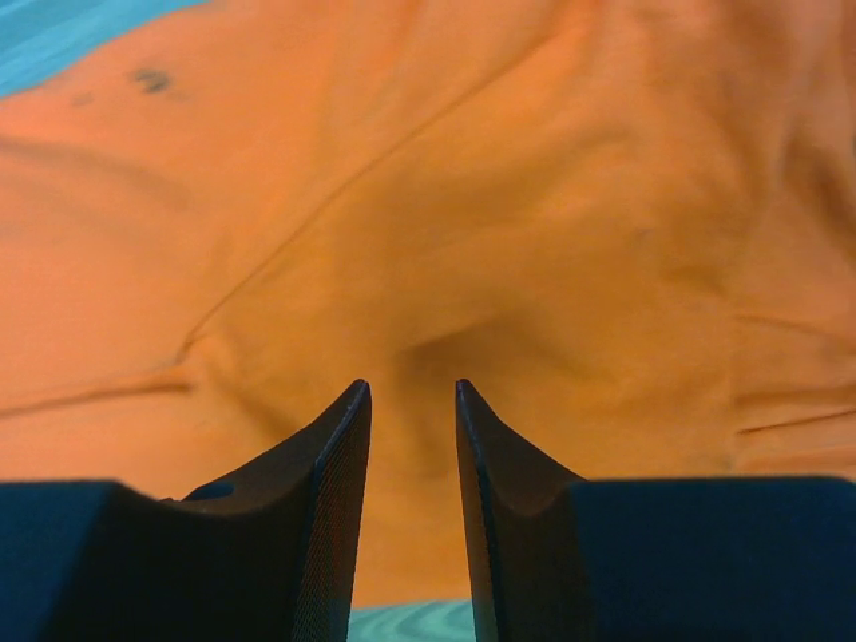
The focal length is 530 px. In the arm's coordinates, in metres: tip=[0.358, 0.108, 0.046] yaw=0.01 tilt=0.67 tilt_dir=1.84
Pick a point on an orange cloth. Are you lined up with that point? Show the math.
Orange cloth: at (581, 206)
Spot straight below the gripper: (430, 364)
Error right in the picture ≈ 0.047 m
Error up in the picture ≈ 0.052 m
Picture right, in the arm's axes = (cos(yaw), sin(yaw)) = (cos(0.01), sin(0.01)) = (1.000, 0.010)
Picture up, in the arm's axes = (-sin(yaw), cos(yaw)) = (-0.010, 1.000)
Move = error right × picture right + error up × picture up = 0.047 × (1.000, 0.010) + 0.052 × (-0.010, 1.000) = (0.046, 0.052) m
New position = tip + move = (0.358, 0.108) + (0.046, 0.052) = (0.404, 0.160) m
Length of the move = √(0.046² + 0.052²) = 0.069 m
Lined up (within 0.02 m)? 0.069 ≥ 0.02, so no
